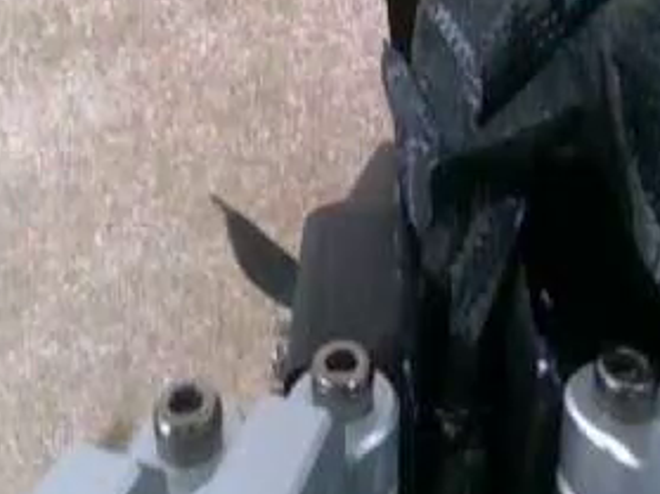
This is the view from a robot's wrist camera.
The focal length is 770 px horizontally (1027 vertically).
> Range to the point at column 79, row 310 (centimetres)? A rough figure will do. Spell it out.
thirty-nine centimetres
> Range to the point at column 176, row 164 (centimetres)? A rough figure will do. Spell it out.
forty-one centimetres
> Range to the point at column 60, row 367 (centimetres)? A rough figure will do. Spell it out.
thirty-eight centimetres
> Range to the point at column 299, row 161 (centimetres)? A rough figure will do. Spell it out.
forty-one centimetres
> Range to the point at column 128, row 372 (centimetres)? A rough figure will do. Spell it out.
thirty-eight centimetres
